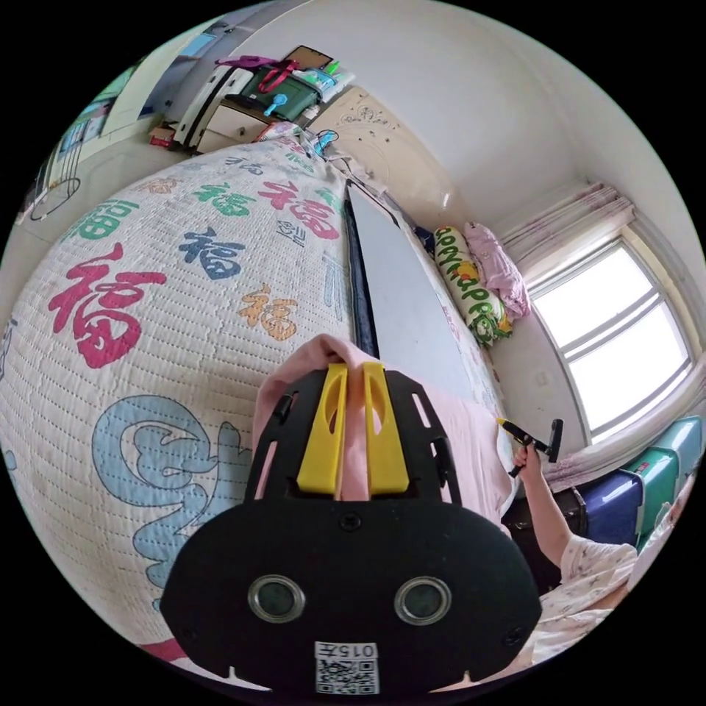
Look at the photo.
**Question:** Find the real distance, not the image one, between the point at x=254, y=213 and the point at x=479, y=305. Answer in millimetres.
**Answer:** 1546 millimetres.

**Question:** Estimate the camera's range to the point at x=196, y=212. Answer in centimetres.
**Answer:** 21.6 centimetres.

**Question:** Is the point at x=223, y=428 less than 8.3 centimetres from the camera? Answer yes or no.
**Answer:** No.

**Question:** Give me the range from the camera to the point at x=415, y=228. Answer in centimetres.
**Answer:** 188.6 centimetres.

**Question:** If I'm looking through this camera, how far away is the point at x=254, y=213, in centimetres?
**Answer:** 31.1 centimetres.

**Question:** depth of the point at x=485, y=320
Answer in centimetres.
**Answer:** 145.0 centimetres.

